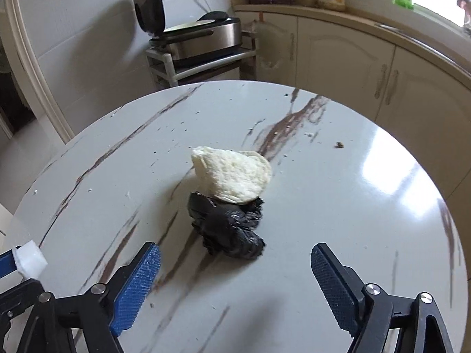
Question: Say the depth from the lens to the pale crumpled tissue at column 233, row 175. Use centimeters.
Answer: Roughly 13.9 centimeters from the viewpoint.

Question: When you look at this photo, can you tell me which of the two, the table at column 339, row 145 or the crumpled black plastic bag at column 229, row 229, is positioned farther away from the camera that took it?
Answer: The table is the farther one.

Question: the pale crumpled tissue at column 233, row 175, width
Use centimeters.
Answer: I'd put it at 5.4 centimeters.

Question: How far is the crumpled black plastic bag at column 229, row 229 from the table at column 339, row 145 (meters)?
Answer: Roughly 0.150 meters in a straight line.

